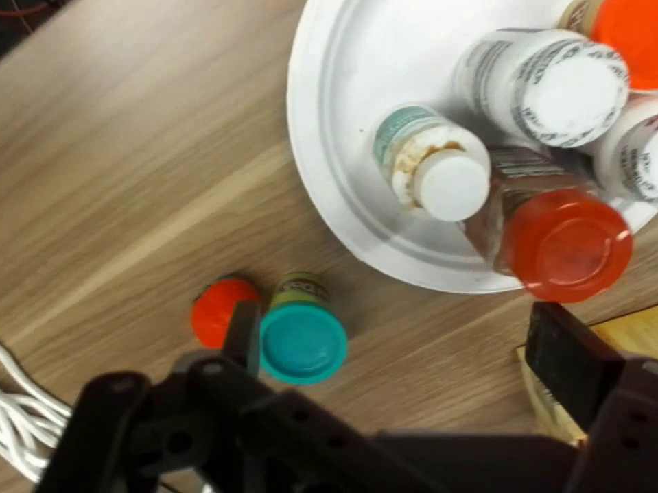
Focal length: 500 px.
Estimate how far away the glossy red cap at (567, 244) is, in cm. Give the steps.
Real span ≈ 4.4 cm
Endpoints: (533, 197), (600, 291)
Apparent span = sqrt((600 - 533)^2 + (291 - 197)^2) = 115 px
Distance = focal length * real span / apparent span = 500 * 4.4 / 115 = 19.1 cm
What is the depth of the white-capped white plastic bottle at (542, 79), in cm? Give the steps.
Real span ≈ 4.3 cm
Endpoints: (526, 137), (557, 30)
Apparent span = sqrt((557 - 526)^2 + (137 - 30)^2) = 111 px
Distance = focal length * real span / apparent span = 500 * 4.3 / 111 = 19.4 cm
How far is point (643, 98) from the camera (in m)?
0.22
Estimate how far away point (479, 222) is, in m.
0.23
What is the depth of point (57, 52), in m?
0.27
